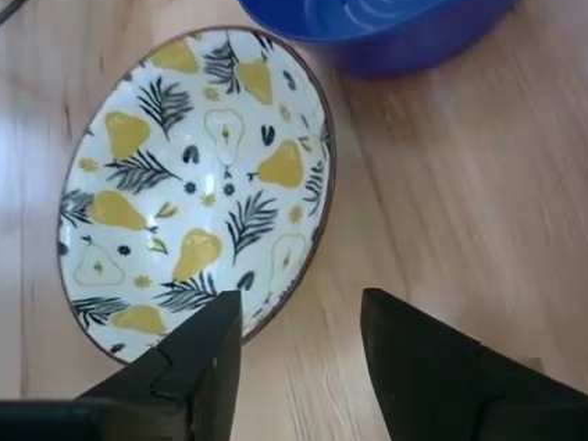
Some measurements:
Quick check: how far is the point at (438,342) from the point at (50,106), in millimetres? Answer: around 319 mm
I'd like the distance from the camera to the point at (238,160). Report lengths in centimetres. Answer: around 19.7 cm
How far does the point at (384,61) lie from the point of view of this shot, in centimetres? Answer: around 16.6 cm
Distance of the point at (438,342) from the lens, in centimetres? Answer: around 7.7 cm
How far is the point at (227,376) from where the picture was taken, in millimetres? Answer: around 82 mm
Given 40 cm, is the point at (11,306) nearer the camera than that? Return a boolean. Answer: true
